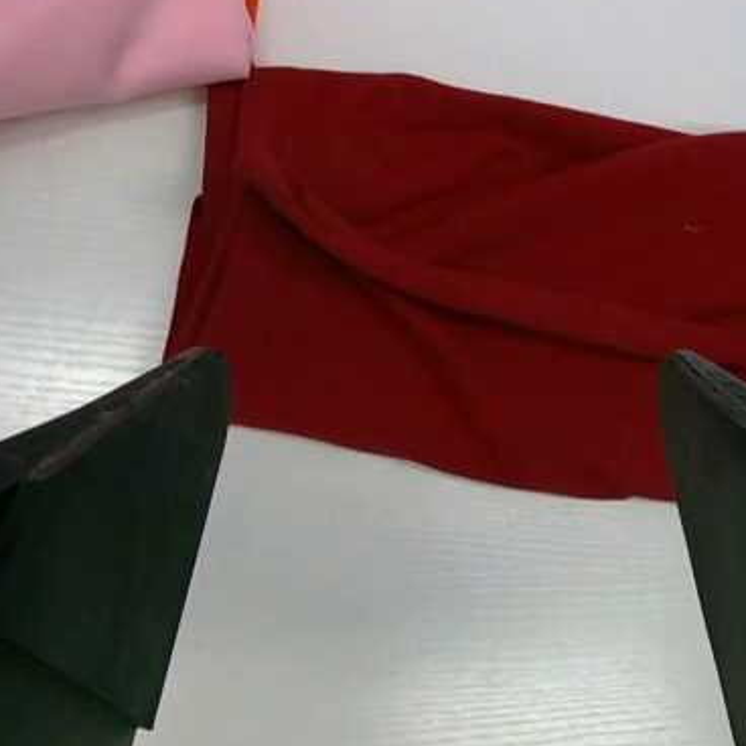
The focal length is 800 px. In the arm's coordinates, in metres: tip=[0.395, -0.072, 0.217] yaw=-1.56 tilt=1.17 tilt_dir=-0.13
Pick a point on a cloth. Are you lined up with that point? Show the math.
Cloth: pixel (444, 276)
Spot straight below the gripper: (316, 434)
Gap right in the image ~ 0.052 m
Gap up in the image ~ 0.068 m
Image right, in the arm's axes = (cos(yaw), sin(yaw)) = (cos(-1.56), sin(-1.56)) = (0.011, -1.000)
Image up, in the arm's axes = (-sin(yaw), cos(yaw)) = (1.000, 0.011)
Move = gap right * image right + gap up * image up = 0.052 * (0.011, -1.000) + 0.068 * (1.000, 0.011) = (0.069, -0.051) m
Goal = tip + move = (0.395, -0.072) + (0.069, -0.051) = (0.464, -0.123) m
Distance to move = sqrt(0.069**2 + (-0.051)**2) = 0.086 m
Lined up (within 0.02 m)? 0.086 >= 0.02, so no
